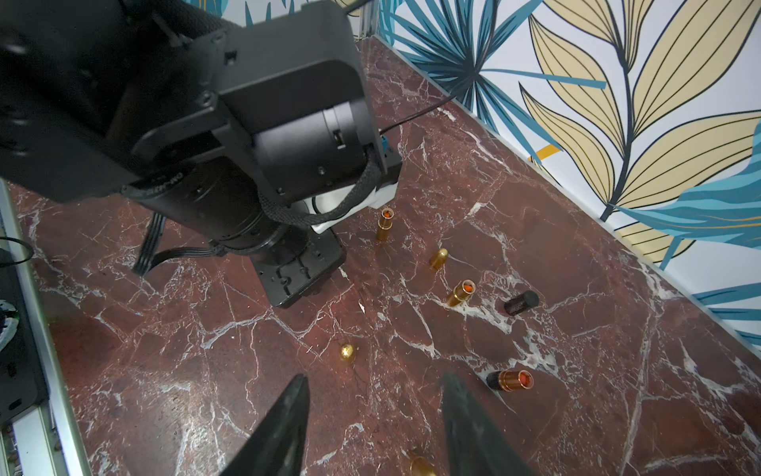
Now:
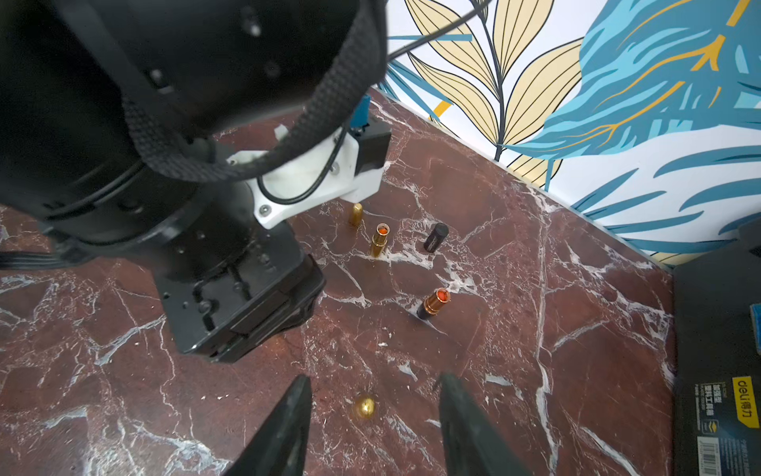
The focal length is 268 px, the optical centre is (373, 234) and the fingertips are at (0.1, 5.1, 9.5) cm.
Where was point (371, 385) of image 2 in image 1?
[428, 444]
